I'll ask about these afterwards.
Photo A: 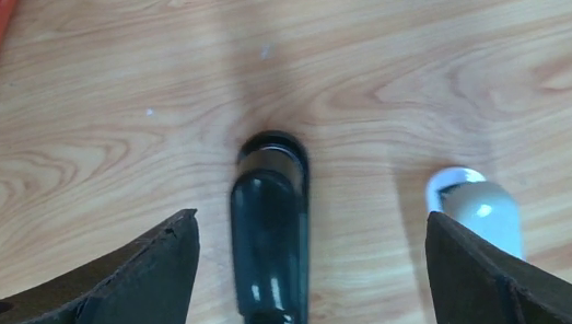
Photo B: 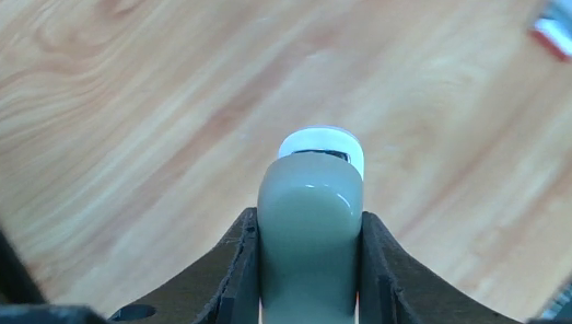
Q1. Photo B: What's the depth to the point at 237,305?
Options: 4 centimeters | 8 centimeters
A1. 8 centimeters

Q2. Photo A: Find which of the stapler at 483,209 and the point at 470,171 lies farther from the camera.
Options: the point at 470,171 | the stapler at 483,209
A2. the point at 470,171

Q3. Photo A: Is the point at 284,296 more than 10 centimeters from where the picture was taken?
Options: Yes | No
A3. Yes

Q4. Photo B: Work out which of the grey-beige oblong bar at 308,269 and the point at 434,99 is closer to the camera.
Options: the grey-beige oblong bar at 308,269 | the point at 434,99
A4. the grey-beige oblong bar at 308,269

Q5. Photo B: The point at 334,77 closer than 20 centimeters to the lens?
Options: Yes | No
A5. No

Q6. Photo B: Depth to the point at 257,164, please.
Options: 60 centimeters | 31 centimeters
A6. 31 centimeters

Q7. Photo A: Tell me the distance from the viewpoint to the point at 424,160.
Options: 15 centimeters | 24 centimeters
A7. 24 centimeters

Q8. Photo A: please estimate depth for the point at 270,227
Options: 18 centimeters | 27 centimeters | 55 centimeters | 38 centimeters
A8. 18 centimeters

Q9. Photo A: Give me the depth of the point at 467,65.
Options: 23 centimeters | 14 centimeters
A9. 23 centimeters

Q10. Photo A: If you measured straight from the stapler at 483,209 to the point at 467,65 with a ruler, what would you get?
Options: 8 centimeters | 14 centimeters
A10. 8 centimeters

